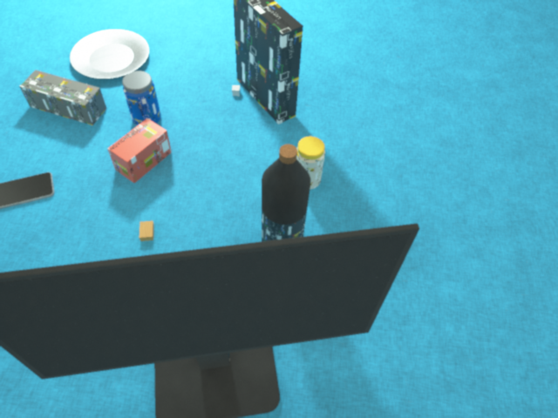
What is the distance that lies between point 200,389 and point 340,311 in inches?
12.48

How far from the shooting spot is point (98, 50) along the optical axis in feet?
4.664

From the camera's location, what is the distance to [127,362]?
78.9cm

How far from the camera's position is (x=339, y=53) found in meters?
1.456

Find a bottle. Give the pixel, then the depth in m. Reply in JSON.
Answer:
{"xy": [284, 197], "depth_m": 0.854}

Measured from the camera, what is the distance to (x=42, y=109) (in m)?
1.279

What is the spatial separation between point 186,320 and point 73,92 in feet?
2.600

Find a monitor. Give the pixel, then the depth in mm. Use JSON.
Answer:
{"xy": [201, 313], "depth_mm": 680}

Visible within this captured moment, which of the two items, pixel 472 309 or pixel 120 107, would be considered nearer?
pixel 472 309

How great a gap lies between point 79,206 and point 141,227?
16.4 cm

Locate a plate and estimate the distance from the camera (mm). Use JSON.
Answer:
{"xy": [109, 53], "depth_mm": 1417}

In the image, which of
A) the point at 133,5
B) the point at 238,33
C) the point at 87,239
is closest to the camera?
the point at 87,239

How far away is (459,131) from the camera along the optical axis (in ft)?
4.232

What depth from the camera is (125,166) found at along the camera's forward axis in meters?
1.122

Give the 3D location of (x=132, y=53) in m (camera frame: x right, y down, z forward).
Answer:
(-0.419, -0.447, 1.420)

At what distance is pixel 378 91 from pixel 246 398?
0.890 m

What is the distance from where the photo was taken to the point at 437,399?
35.39 inches

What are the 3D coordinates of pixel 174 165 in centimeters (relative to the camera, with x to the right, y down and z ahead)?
(-25.1, -10.6, 119.4)

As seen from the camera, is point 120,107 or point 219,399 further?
point 120,107

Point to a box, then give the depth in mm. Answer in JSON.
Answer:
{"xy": [268, 55], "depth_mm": 1153}

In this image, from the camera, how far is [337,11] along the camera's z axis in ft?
5.171
